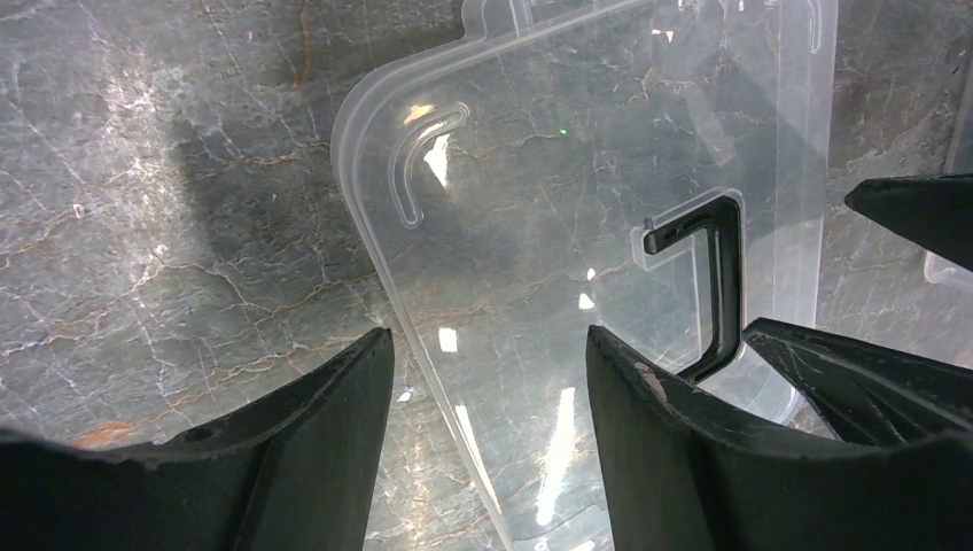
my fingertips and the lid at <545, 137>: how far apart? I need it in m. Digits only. 0.067
